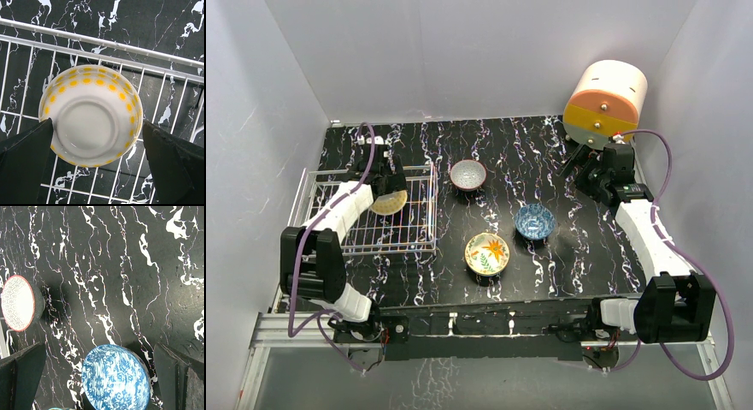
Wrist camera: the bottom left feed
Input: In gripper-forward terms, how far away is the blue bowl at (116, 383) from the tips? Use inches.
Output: Approximately 2.0 inches.
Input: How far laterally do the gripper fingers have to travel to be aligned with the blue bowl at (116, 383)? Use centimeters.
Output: Probably 2.0 centimeters to the right.
